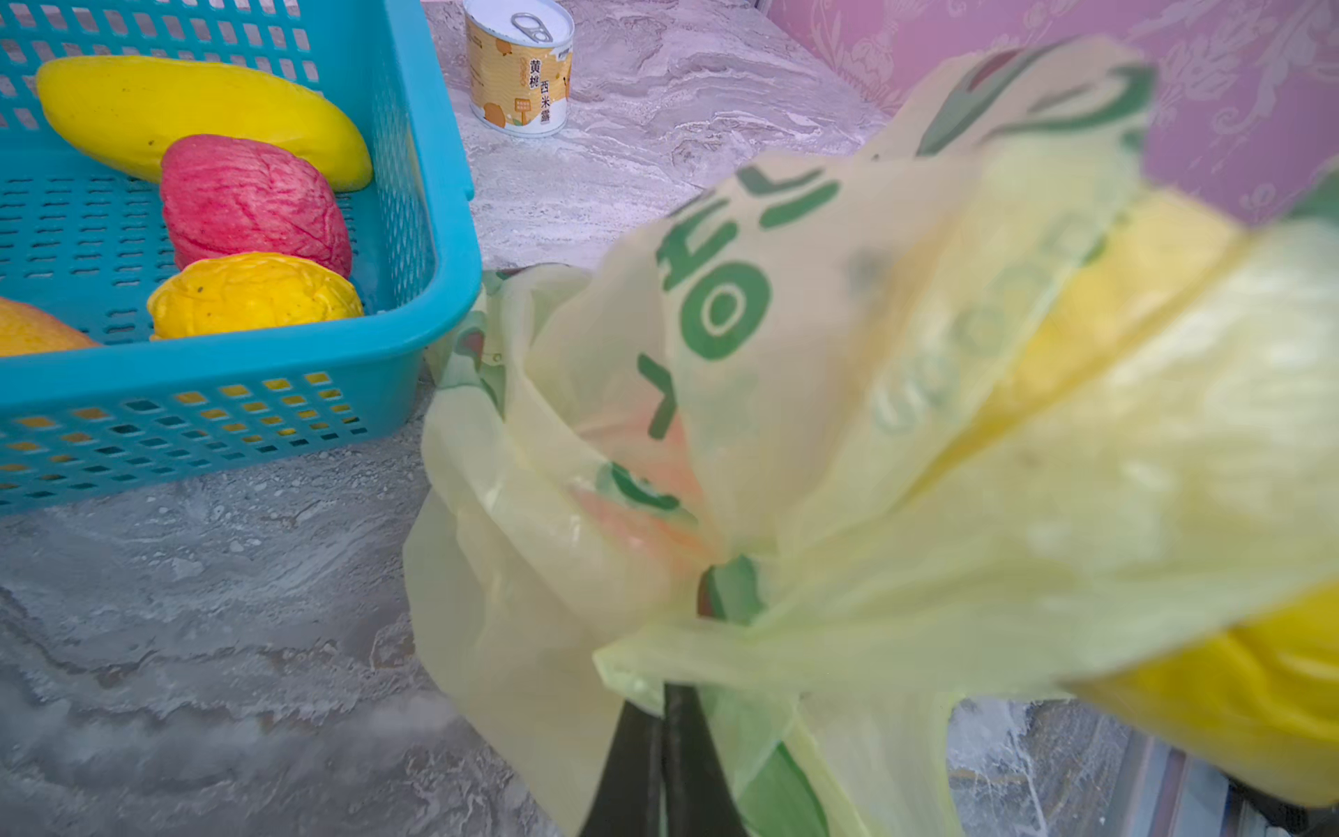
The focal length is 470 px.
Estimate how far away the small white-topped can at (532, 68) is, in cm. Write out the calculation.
Real span ~ 6.9 cm
Opposite edges: (470, 68), (570, 68)
Span in the image = 570 - 470 = 100 px
Depth = focal length * real span / span in the image = 470 * 6.9 / 100 = 32.4 cm
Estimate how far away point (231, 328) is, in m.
0.164
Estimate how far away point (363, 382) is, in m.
0.170
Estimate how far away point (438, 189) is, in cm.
17.3
